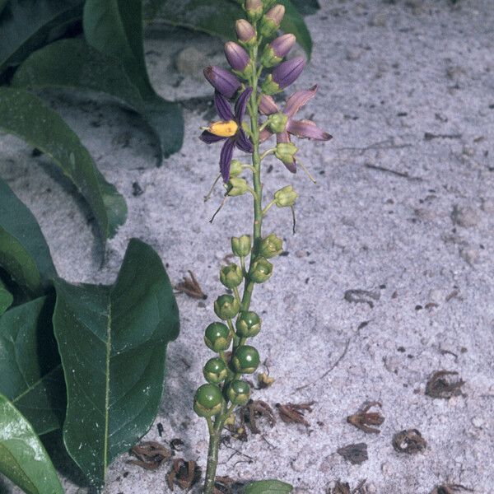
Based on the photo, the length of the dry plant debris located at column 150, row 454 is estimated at 0.7 inches.
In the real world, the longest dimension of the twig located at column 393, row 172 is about 1.2 inches.
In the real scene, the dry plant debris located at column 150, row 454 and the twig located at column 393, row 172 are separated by 9.1 inches, point to point.
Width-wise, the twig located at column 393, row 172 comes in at 0.1 inches.
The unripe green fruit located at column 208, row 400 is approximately 0.5 inches in width.
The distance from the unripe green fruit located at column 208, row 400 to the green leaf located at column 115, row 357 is 3.6 inches.
